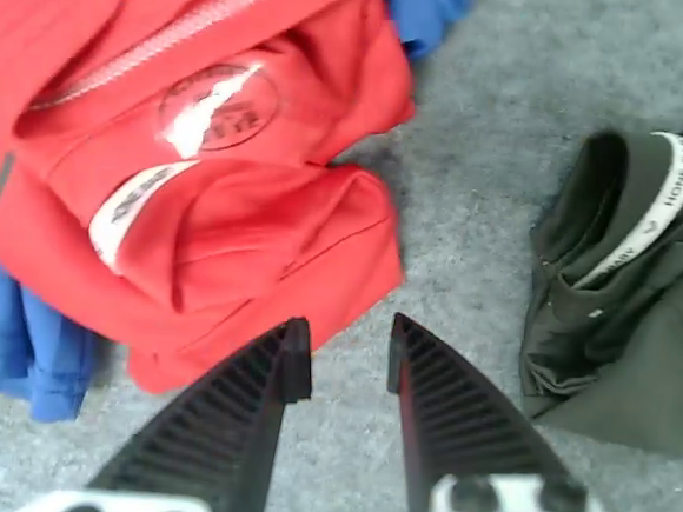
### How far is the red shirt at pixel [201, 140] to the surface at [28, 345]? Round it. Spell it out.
ten centimetres

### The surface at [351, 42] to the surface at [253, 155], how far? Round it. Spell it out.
four centimetres

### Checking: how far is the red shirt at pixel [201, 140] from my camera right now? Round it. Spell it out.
fourteen centimetres

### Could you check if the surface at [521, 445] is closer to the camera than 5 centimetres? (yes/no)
no

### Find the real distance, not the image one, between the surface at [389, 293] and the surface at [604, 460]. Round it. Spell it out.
thirteen centimetres

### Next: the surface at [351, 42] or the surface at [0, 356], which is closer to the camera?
the surface at [351, 42]

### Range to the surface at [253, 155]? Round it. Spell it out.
fourteen centimetres

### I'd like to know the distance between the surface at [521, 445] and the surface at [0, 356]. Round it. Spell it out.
sixteen centimetres

